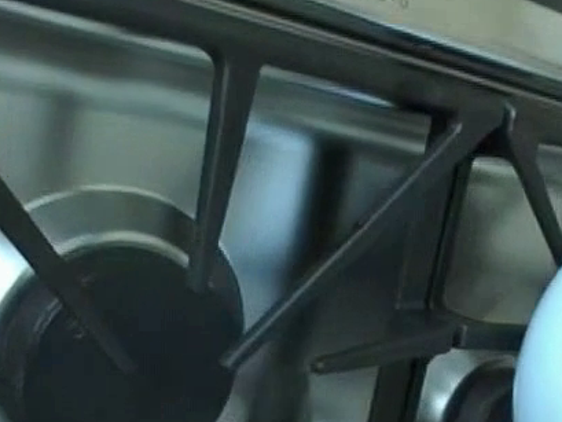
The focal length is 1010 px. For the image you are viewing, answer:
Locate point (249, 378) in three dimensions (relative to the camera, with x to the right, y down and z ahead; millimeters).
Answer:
(-13, 70, 420)

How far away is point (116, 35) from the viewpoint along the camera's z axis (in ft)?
1.20

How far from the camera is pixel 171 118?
0.39 m

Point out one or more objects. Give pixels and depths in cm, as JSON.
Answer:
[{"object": "stove", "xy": [50, 59], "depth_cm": 36.3}]

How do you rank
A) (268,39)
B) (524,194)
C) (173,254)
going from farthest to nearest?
(524,194)
(173,254)
(268,39)

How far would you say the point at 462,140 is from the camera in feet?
1.36

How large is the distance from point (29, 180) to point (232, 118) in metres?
0.08

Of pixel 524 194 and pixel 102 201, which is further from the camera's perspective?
pixel 524 194

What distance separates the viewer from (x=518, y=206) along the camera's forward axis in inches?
19.26

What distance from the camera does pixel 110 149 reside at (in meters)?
0.39

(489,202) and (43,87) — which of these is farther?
(489,202)

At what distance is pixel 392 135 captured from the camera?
450mm

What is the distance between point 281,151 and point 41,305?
4.45 inches

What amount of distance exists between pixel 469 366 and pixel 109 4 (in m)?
0.27

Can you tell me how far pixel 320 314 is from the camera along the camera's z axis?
1.385 ft

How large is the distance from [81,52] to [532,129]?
196 millimetres

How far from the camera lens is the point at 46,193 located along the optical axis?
0.38m

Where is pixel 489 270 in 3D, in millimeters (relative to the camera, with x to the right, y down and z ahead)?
(103, 29, 489)
